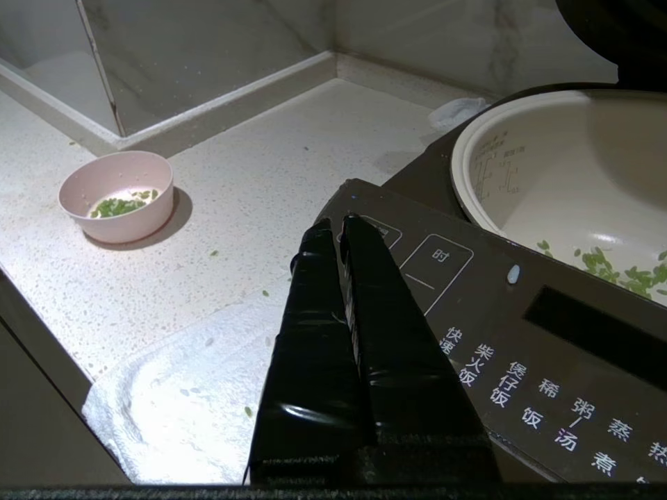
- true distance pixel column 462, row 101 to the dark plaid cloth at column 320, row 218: not in this picture
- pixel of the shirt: not in view
- can see the white cloth: yep
